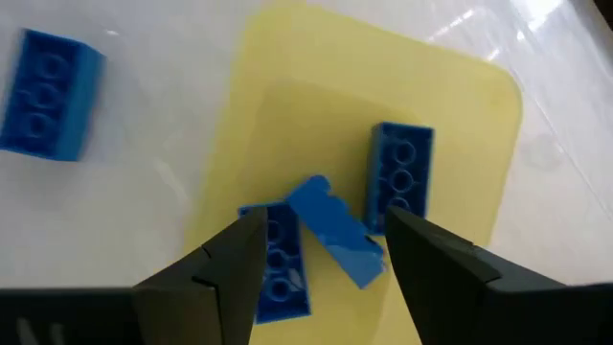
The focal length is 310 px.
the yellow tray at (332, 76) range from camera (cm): 19.8
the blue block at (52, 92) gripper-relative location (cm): left: 14.2, up: 3.7, forward: 6.9
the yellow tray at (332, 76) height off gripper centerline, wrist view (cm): up: 4.1
